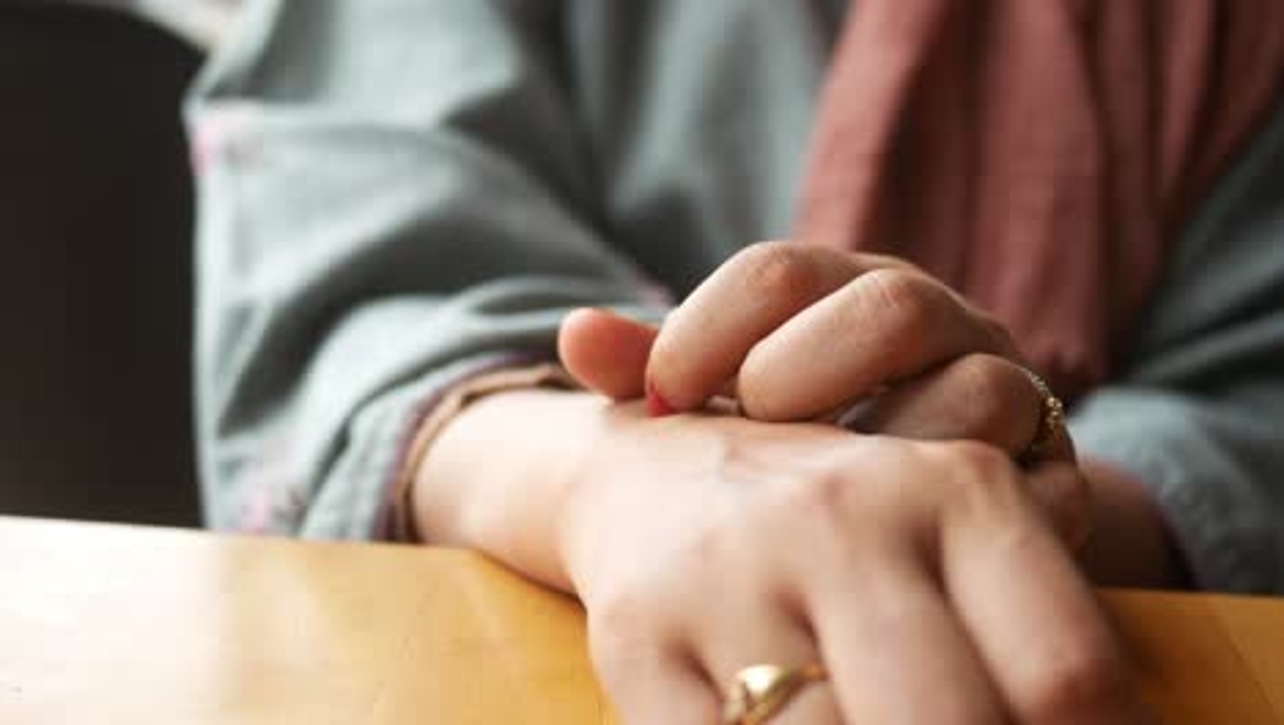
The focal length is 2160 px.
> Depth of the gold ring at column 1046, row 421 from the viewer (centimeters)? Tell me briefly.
The distance from the camera to the gold ring at column 1046, row 421 is 43.6 centimeters.
